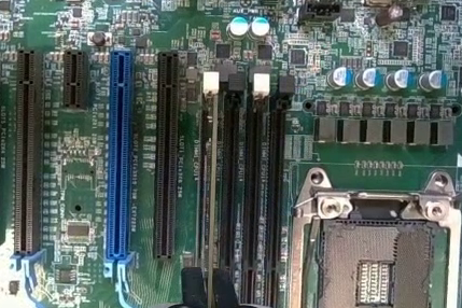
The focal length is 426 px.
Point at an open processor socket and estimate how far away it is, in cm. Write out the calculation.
Position in the image: (374, 266)
Opposite edges: (291, 263), (458, 268)
Size in the image = √((458 − 291)² + (268 − 263)²) = 167 px
Physical size ≈ 7.6 cm
Distance = focal length × physical size ÷ size in the image = 426 × 7.6 ÷ 167 = 19.4 cm
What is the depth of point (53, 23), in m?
0.191
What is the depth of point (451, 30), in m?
0.188
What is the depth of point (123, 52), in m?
0.181
